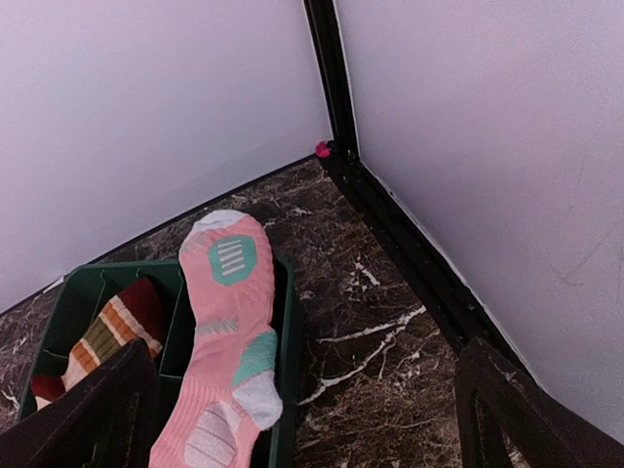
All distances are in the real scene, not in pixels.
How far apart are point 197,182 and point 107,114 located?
0.181 meters

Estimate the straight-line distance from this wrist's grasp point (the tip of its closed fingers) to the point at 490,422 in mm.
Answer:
50

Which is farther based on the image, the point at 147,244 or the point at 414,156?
the point at 147,244

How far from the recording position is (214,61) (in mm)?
392

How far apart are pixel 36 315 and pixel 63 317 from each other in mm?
202

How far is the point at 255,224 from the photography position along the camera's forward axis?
32.1 cm

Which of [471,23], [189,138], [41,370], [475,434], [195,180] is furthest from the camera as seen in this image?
[195,180]

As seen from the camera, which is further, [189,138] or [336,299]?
[189,138]

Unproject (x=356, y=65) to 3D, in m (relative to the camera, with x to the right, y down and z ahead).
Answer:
(0.073, -0.230, 0.412)

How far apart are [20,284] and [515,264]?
768 mm

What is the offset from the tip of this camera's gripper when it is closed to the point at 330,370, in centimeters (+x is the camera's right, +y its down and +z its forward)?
(2.6, 10.2, 22.8)

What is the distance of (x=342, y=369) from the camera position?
30.6cm

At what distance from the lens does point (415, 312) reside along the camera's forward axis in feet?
1.068

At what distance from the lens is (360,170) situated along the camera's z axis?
51.7 cm

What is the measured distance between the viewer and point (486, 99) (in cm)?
22.4

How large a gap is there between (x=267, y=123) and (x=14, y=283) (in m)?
0.562

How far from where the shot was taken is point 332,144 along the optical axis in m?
0.544

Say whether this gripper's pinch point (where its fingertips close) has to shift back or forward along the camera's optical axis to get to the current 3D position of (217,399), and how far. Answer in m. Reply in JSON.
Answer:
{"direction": "forward", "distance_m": 0.154}

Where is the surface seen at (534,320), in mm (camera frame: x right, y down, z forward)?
(221, 81, 259)

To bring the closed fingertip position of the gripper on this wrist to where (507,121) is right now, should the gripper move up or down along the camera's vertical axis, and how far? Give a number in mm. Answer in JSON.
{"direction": "up", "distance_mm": 117}

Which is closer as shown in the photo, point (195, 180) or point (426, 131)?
point (426, 131)

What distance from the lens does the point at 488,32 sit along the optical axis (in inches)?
7.26

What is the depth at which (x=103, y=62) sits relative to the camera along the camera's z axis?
0.330m

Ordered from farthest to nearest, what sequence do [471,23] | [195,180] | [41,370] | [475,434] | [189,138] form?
[195,180]
[189,138]
[41,370]
[471,23]
[475,434]

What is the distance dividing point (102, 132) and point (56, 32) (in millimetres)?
155

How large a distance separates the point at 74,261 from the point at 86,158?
8.36 inches

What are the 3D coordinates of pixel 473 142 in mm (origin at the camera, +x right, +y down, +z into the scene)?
(153, -82, 265)
